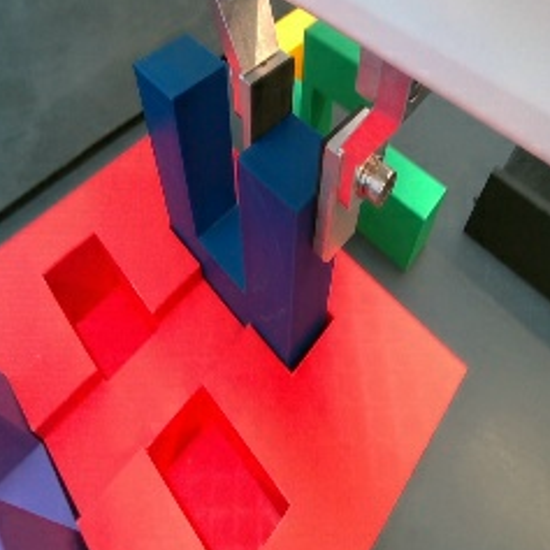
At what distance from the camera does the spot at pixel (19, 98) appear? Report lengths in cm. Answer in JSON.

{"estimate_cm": 29.4}

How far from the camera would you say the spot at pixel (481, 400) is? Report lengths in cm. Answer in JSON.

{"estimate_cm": 23.2}

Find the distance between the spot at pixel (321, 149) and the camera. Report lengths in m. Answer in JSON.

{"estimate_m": 0.120}

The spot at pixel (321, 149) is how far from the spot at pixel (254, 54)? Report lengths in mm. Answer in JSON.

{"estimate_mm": 38}

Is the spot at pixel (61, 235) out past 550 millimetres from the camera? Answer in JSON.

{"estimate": false}

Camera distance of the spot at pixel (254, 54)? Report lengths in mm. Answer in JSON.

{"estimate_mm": 131}

